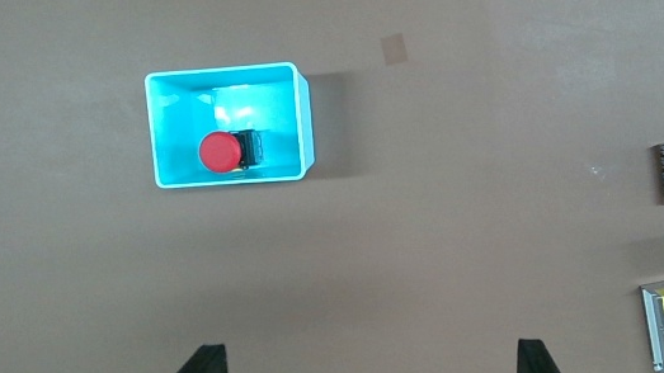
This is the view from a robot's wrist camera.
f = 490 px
Measured across, the red button at (220, 150) comes to 4 cm.
From the lens, the red button at (220, 150) is about 45 cm away.
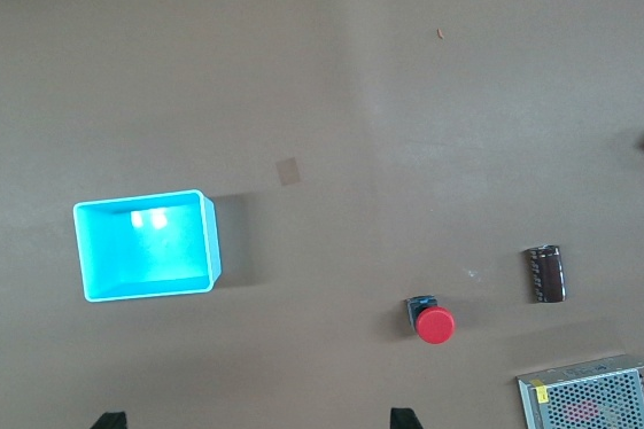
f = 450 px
From the lens, the red button at (435, 322) is about 45 cm away.
